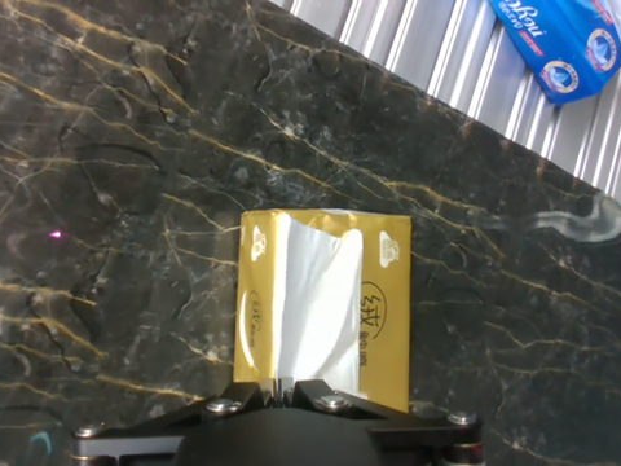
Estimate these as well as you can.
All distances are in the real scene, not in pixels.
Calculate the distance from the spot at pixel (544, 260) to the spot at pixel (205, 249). About 275 mm.
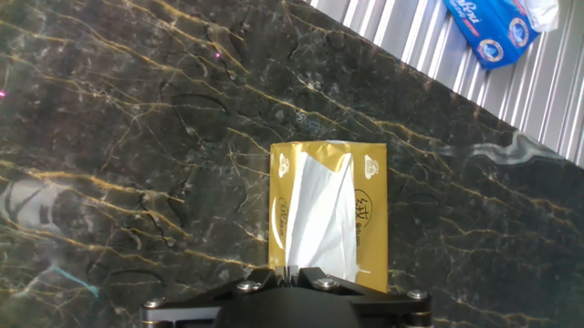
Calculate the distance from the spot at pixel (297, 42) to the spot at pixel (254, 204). About 152 mm.
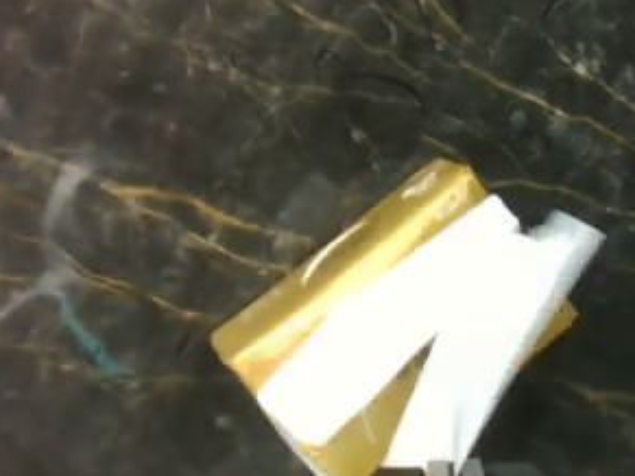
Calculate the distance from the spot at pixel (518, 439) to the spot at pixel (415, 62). About 195 mm.
